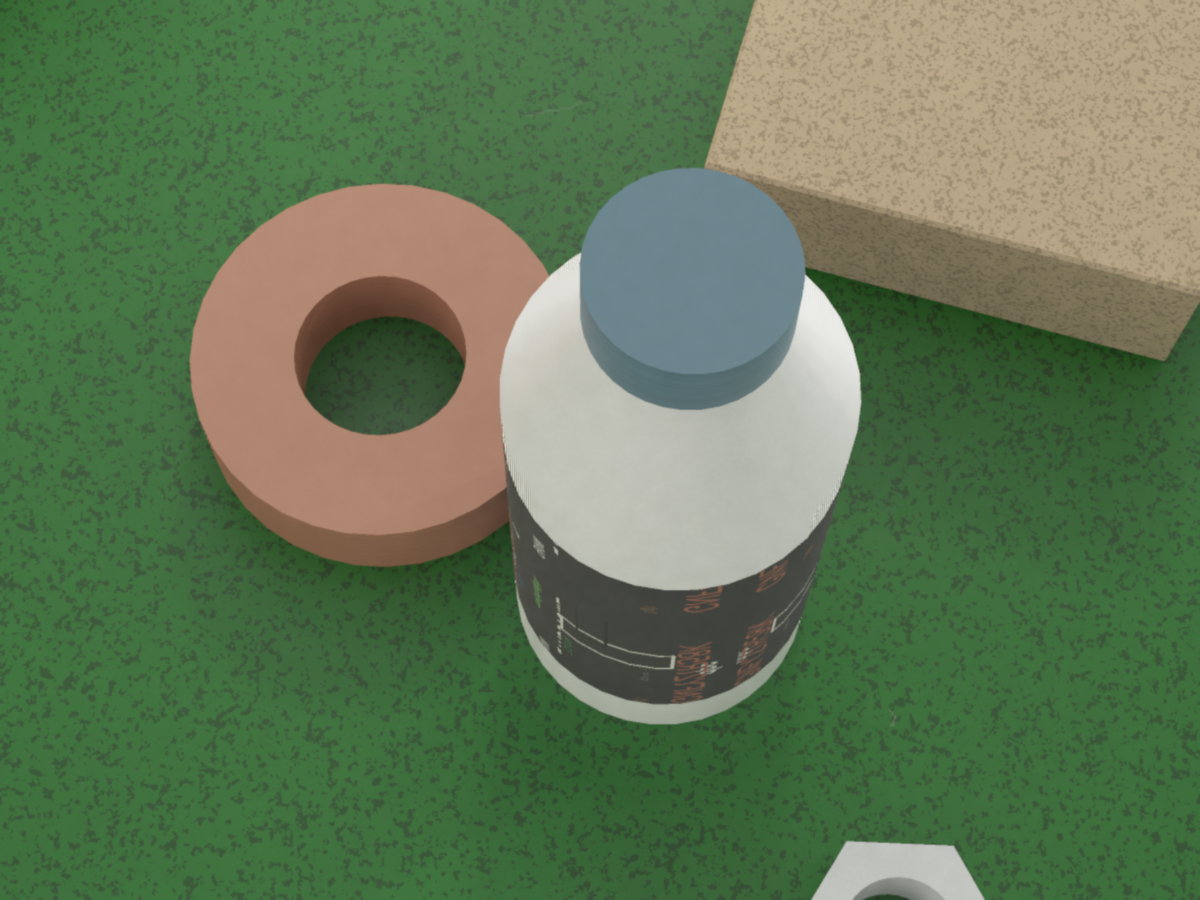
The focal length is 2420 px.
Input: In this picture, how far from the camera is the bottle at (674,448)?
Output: Estimated at 13.3 in.
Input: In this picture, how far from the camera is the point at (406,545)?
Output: Estimated at 17.5 in.
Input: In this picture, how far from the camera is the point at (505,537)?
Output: Estimated at 18.0 in.
